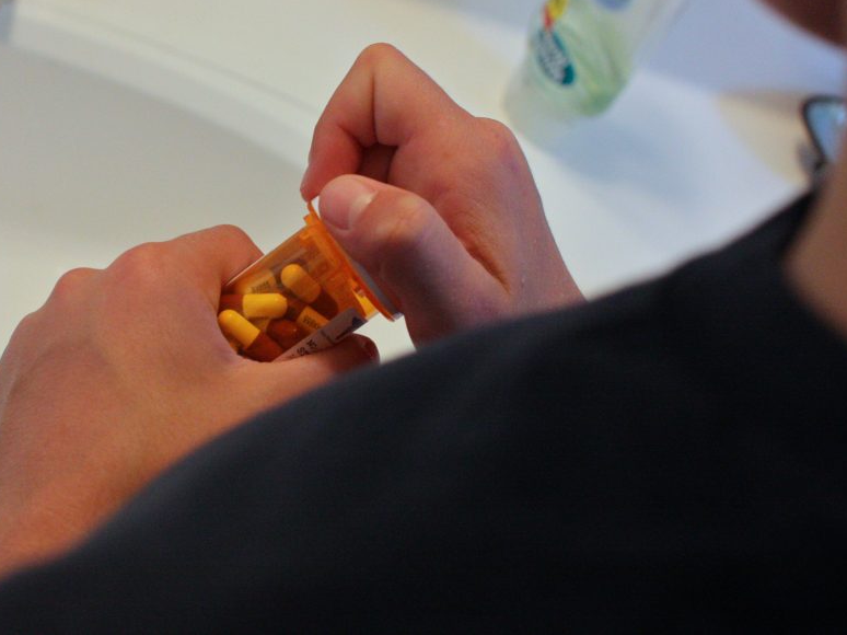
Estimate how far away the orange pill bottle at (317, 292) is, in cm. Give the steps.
Opposite edges: (237, 354), (355, 261)
Physical size: about 5.0 cm
Size in pixels = sqrt((355 - 237)^2 + (354 - 261)^2) = 150 px
Focal length: about 1120 px
Distance = focal length * physical size / size in pixels = 1120 * 5.0 / 150 = 37.3 cm
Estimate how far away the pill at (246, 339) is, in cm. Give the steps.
Opposite edges: (217, 314), (276, 359)
Physical size: about 2.6 cm
Size in pixels = sqrt((276 - 217)^2 + (359 - 314)^2) = 74 px
Distance = focal length * physical size / size in pixels = 1120 * 2.6 / 74 = 39.4 cm
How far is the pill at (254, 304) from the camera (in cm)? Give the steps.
Opposite edges: (222, 307), (288, 305)
Physical size: about 2.2 cm
Size in pixels = sqrt((288 - 222)^2 + (307 - 305)^2) = 66 px
Distance = focal length * physical size / size in pixels = 1120 * 2.2 / 66 = 37.3 cm
